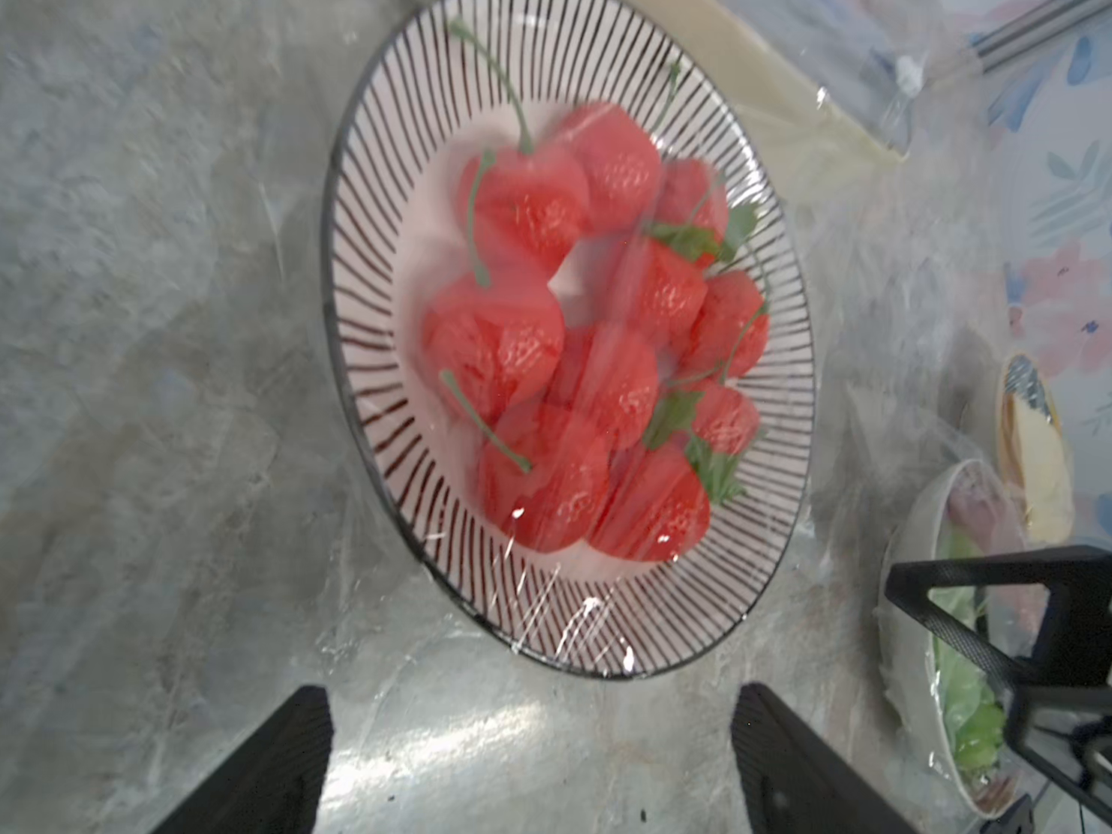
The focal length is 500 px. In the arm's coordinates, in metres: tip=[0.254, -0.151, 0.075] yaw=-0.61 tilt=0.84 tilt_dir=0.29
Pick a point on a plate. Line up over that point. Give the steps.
Plate: at (593, 613)
Spot straight below the gripper: (416, 633)
Gap right in the picture ≈ 0.044 m
Gap up in the picture ≈ 0.005 m
Picture right, in the arm's axes = (cos(yaw), sin(yaw)) = (cos(-0.61), sin(-0.61)) = (0.820, -0.573)
Picture up, in the arm's axes = (-sin(yaw), cos(yaw)) = (0.573, 0.820)
Move = gap right × picture right + gap up × picture up = 0.044 × (0.820, -0.573) + 0.005 × (0.573, 0.820) = (0.039, -0.021) m
New position = tip + move = (0.254, -0.151) + (0.039, -0.021) = (0.293, -0.172) m
Length of the move = √(0.039² + (-0.021)²) = 0.044 m
Lined up before moving (within 0.02 m)? 0.044 ≥ 0.02, so no
